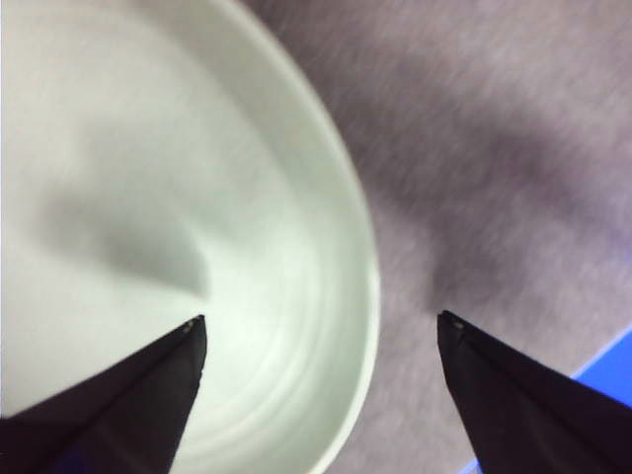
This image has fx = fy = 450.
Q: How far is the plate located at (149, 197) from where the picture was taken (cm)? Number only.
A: 14.7
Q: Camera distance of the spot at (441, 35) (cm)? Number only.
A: 12.3
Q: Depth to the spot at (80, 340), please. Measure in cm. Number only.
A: 17.1
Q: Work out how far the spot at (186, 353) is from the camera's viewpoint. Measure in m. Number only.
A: 0.113
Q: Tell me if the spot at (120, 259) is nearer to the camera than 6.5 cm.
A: no
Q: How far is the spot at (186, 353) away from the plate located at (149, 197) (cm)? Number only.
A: 5.9
